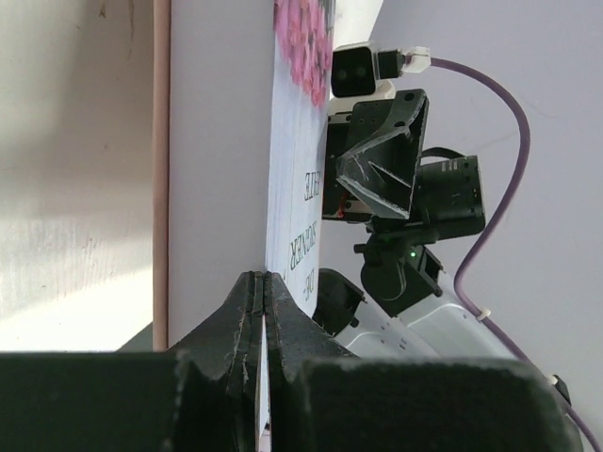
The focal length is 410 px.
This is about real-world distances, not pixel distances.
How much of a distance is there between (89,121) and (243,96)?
77 mm

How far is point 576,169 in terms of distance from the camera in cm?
63.0

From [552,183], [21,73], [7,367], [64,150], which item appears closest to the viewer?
[7,367]

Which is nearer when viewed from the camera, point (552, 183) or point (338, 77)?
point (338, 77)

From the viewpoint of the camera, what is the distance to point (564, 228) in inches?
25.95

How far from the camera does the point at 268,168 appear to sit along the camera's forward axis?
0.135 meters

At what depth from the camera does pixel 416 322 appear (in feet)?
1.378

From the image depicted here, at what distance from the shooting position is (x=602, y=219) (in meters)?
0.640

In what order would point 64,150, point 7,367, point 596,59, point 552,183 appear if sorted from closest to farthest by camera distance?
point 7,367
point 64,150
point 596,59
point 552,183

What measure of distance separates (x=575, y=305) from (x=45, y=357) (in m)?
0.826

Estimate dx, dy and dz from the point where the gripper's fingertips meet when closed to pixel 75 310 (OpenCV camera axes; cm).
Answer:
(-11.2, 2.6, 6.8)

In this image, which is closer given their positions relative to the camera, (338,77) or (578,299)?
(338,77)

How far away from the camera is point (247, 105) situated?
13.3cm

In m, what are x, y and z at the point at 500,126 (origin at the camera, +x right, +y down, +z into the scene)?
(0.297, -0.149, 0.637)

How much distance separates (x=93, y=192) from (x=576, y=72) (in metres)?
0.657

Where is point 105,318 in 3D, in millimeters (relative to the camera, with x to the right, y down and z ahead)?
(-130, 61, 252)

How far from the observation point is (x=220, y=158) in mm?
136

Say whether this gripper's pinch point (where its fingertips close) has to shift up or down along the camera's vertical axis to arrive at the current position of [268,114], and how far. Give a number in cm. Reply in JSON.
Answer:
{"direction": "up", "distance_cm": 5.8}

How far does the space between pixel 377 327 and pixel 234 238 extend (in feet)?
1.146

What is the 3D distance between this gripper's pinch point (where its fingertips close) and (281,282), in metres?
0.026

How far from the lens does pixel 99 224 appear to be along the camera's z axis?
0.663 ft

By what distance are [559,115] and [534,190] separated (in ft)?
0.373

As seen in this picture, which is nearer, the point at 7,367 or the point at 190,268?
the point at 7,367

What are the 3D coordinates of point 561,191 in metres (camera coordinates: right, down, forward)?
(0.390, -0.052, 0.645)

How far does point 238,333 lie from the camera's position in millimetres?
85

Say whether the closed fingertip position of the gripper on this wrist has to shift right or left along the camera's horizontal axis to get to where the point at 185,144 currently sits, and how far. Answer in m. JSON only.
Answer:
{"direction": "left", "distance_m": 0.024}

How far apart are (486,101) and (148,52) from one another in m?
0.577
